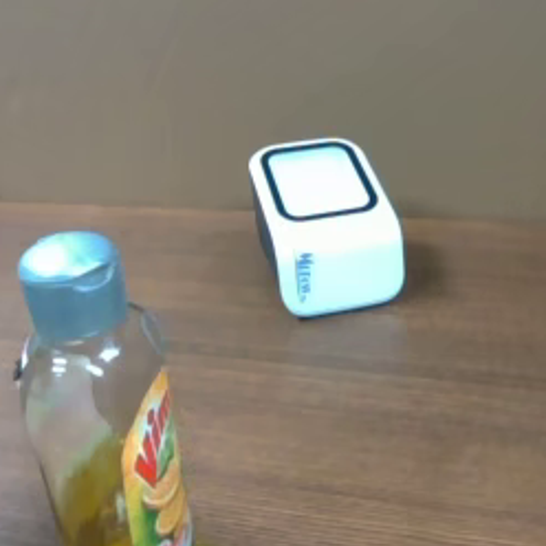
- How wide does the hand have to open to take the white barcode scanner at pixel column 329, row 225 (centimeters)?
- 9.4 cm
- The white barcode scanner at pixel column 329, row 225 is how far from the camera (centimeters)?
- 48.3 cm
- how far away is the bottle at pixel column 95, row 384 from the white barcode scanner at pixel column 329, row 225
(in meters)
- 0.272 m
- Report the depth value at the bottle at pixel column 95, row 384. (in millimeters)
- 226 mm
